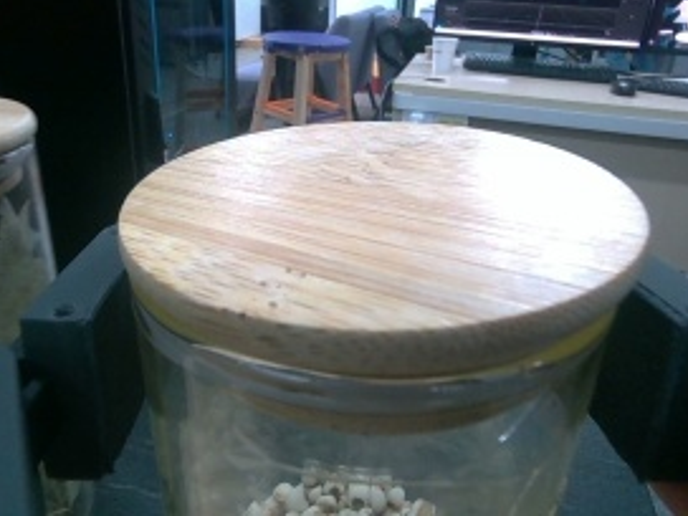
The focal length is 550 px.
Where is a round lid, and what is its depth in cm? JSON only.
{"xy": [378, 249], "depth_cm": 6.5}
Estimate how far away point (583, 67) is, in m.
1.60
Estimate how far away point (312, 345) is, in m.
0.05
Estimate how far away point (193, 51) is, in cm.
161.8
